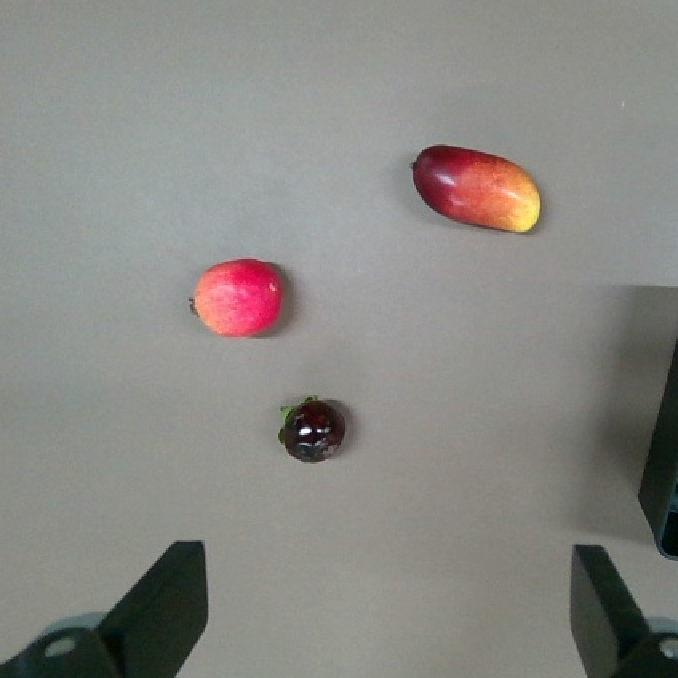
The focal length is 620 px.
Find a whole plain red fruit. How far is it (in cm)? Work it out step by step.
Position in the image: (239, 295)
Opposite edges: (192, 298), (282, 298)
Apparent size = 282 - 192 = 90 px
Actual size ≈ 8.1 cm
Distance = focal length · actual size / apparent size = 620 · 8.1 / 90 = 55.8 cm
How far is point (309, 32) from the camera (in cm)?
59.3
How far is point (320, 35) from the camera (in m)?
0.593
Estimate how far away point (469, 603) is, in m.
0.646
